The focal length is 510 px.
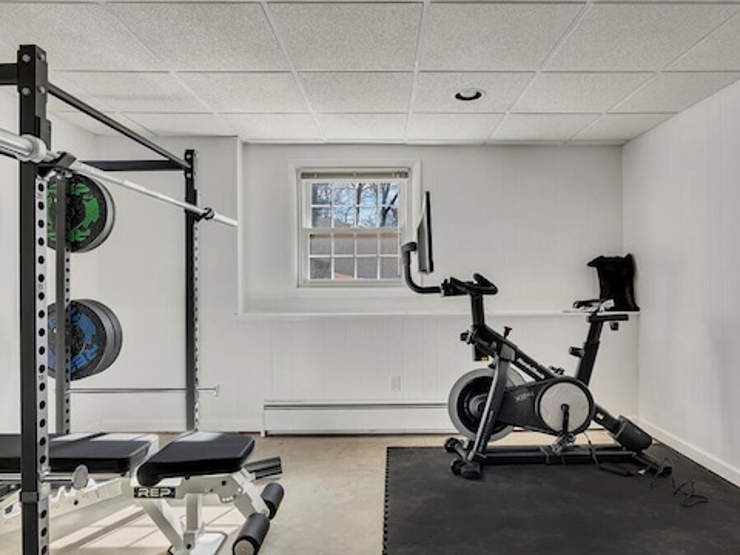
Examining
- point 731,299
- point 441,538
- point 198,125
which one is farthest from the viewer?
point 198,125

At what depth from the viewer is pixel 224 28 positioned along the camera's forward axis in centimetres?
223

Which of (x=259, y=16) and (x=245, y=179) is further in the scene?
(x=245, y=179)

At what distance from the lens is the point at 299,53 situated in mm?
2456

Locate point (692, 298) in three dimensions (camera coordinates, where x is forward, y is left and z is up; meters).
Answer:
(3.19, -2.06, -0.13)

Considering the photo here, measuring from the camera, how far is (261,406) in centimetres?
399

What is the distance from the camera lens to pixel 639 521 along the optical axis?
2430 millimetres

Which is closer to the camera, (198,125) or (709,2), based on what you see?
(709,2)

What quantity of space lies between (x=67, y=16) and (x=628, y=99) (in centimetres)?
293

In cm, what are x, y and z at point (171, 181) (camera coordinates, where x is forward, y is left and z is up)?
(404, 154, 75)

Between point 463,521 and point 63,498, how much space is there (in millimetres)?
1805

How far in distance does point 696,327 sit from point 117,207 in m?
4.16

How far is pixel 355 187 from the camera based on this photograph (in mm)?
4238

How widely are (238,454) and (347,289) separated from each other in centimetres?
214

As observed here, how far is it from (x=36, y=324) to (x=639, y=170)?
389 cm

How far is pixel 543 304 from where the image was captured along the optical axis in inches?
159

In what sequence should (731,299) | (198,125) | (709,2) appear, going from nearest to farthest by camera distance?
1. (709,2)
2. (731,299)
3. (198,125)

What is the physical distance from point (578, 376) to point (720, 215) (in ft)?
4.20

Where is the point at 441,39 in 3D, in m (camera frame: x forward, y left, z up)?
(2.29, -0.32, 1.07)

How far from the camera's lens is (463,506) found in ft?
8.68

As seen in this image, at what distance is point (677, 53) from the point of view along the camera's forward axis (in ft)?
7.86

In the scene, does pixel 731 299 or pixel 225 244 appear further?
pixel 225 244

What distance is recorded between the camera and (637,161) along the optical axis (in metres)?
3.82
